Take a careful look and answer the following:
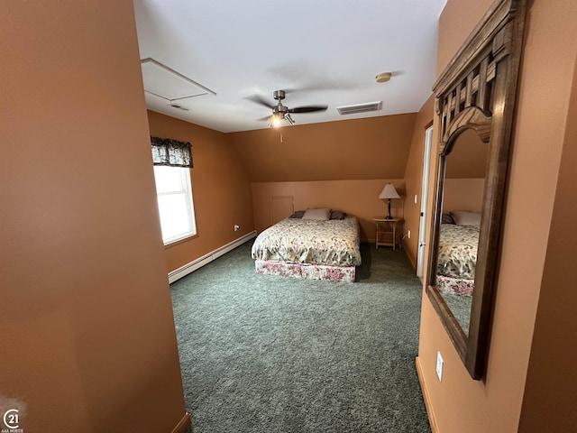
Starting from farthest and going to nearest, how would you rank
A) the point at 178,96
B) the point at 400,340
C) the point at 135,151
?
the point at 178,96
the point at 400,340
the point at 135,151

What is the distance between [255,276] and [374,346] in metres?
1.96

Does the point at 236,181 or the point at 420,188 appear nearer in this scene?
the point at 420,188

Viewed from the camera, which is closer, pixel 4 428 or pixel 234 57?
pixel 4 428

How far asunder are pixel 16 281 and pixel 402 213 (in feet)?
16.5

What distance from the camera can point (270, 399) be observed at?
160 centimetres

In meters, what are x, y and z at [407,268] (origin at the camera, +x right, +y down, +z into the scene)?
(1.81, 0.78, 3.62)

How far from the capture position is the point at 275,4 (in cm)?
126

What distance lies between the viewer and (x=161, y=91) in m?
2.41

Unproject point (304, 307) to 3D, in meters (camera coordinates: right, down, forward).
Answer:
(0.18, 1.02, 2.69)

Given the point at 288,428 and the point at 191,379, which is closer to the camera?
the point at 288,428

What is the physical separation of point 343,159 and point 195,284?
10.9 feet

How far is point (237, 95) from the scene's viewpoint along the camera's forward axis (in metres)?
2.55

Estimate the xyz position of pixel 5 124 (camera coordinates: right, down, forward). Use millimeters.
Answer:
(-852, -276, 720)

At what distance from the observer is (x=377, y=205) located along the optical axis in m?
4.94

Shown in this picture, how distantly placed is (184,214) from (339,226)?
2572 millimetres

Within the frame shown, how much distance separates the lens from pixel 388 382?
170 centimetres

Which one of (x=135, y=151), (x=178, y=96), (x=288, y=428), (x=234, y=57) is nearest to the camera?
(x=135, y=151)

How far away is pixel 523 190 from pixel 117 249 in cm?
146

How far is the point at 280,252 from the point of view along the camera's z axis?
3.52 meters

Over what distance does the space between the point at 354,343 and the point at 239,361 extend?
39.3 inches

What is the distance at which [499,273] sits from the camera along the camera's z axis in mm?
766

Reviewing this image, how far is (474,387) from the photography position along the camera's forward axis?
923 millimetres
